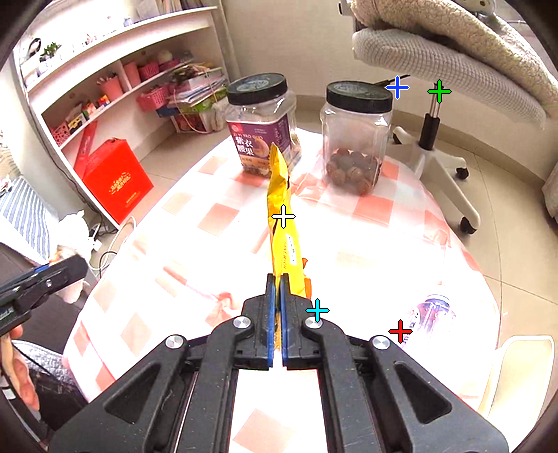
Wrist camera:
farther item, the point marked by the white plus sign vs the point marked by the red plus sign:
The point marked by the red plus sign
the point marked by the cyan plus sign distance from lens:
0.232 metres
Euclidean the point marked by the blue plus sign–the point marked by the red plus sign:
1.098 metres
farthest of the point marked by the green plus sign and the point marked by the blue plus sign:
The point marked by the blue plus sign
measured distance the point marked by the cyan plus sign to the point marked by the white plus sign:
0.154 metres
